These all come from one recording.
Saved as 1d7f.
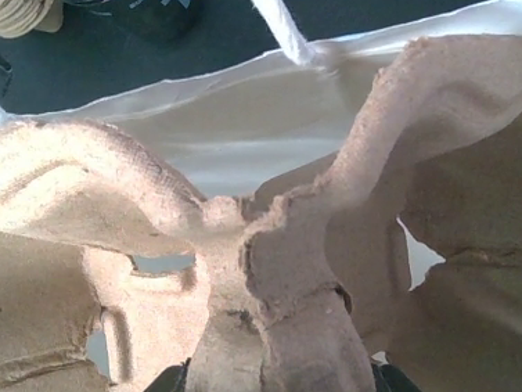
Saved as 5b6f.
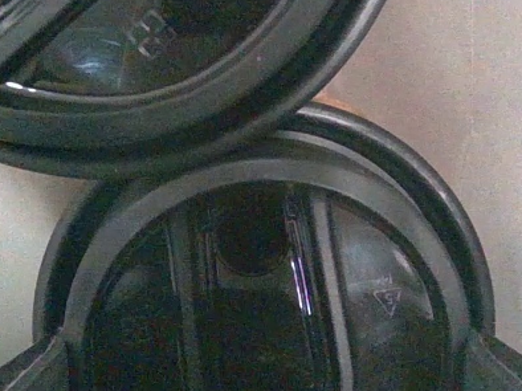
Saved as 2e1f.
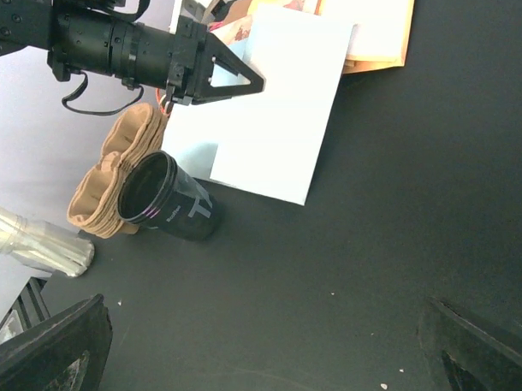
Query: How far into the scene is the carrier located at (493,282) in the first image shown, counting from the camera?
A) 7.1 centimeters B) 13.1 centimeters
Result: B
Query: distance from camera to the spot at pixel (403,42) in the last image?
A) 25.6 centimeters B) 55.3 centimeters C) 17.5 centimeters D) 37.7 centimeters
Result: D
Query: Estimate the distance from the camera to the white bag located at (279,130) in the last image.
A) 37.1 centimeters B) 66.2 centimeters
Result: A
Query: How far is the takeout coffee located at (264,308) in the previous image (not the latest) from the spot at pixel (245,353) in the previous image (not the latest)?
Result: 0.9 centimeters
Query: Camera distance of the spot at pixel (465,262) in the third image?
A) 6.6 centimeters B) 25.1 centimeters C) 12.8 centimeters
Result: B
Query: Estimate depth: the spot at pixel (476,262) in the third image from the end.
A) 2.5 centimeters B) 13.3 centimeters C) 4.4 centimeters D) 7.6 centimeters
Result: B
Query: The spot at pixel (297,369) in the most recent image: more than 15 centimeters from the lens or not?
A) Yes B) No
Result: A
